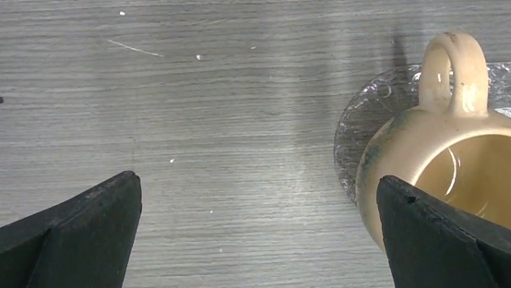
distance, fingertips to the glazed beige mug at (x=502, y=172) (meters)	0.16
